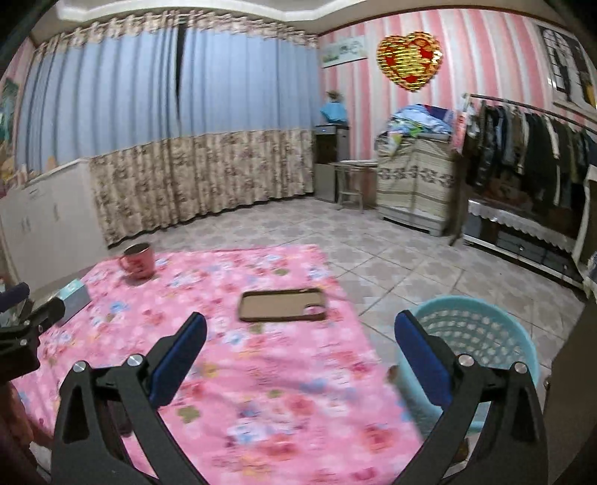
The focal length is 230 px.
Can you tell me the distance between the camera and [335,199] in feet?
9.57

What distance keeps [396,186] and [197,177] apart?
6.777 ft

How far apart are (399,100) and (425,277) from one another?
2041mm

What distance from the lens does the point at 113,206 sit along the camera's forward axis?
1.74 metres

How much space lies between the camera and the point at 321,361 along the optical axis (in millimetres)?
268

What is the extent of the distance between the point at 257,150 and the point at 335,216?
4.121ft

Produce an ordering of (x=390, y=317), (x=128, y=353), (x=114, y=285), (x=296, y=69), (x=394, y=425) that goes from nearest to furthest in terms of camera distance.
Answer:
(x=394, y=425) < (x=128, y=353) < (x=114, y=285) < (x=390, y=317) < (x=296, y=69)

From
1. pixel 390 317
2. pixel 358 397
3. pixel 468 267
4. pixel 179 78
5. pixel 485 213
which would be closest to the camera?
pixel 358 397

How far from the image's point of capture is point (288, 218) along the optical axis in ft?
7.84

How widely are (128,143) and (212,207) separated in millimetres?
1264

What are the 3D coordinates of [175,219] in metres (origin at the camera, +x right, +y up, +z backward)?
(-1.345, 0.279, -2.236)

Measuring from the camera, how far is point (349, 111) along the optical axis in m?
2.63

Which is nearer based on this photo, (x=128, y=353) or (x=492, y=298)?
(x=128, y=353)

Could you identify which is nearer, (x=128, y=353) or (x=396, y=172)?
(x=128, y=353)

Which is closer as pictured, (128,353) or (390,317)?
(128,353)

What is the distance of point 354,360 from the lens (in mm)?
271

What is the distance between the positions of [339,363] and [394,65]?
295.0 cm

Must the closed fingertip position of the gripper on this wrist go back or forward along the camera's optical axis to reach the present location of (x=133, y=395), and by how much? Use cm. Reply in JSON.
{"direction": "back", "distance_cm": 8.7}

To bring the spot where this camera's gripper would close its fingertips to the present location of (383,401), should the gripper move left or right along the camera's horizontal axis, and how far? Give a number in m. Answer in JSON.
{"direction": "right", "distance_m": 0.095}

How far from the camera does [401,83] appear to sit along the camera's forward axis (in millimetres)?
1940

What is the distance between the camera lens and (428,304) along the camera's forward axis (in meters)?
0.32

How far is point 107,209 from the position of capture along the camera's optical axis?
1.67 meters

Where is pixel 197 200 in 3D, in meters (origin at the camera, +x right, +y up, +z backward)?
(-1.139, 0.500, -2.368)

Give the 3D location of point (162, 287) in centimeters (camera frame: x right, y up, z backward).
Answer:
(-29.6, -9.3, -42.8)

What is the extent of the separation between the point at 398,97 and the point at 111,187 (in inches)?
126.96

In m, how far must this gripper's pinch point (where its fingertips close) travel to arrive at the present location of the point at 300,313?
0.25

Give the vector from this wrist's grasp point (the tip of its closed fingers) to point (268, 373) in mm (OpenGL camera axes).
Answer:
(-39, -121, -119)
